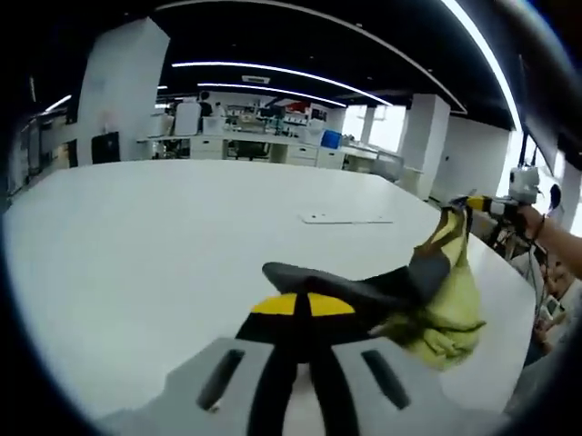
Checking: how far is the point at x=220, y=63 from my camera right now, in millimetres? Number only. 3184
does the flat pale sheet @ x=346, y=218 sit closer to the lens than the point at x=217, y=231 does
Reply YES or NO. NO
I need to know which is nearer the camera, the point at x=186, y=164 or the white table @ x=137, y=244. white table @ x=137, y=244
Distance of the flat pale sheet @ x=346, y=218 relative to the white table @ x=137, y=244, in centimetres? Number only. 48.8
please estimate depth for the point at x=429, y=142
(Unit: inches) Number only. 127.7
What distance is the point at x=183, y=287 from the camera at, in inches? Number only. 8.3
